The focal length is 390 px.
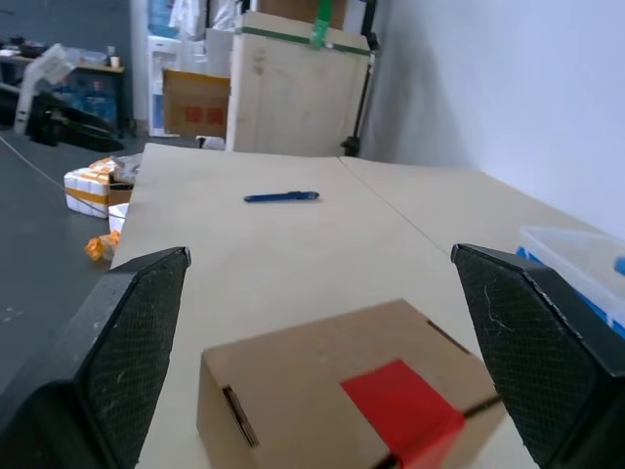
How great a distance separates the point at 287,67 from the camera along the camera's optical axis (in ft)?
3.37

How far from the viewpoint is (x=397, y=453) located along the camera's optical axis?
0.535 feet

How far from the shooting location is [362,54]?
106.3 centimetres

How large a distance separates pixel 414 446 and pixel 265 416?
67 mm

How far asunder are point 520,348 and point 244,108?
105.8 cm

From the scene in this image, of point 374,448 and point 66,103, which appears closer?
point 374,448

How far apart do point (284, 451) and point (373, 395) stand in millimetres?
56

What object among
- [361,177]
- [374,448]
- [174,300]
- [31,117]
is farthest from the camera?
[361,177]

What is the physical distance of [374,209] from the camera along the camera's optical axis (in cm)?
61.3

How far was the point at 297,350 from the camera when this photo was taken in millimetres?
218

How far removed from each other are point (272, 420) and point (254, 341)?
5.3 cm

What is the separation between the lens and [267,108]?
3.499 ft

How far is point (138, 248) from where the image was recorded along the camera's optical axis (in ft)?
1.32

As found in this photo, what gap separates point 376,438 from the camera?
17.0 cm

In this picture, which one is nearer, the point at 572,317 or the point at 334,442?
the point at 572,317

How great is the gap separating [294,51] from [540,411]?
1.07 metres

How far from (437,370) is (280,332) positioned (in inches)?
3.62

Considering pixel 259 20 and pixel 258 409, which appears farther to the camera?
pixel 259 20

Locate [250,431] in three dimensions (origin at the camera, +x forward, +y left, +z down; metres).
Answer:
(0.164, 0.024, 0.086)

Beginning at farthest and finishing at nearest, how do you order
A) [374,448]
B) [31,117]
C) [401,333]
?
[31,117]
[401,333]
[374,448]

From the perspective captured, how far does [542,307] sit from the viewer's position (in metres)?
0.07

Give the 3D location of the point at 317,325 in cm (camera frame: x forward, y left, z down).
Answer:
(24.0, -0.7, 5.9)

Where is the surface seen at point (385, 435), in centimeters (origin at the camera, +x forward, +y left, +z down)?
(17.2, -3.5, 9.2)
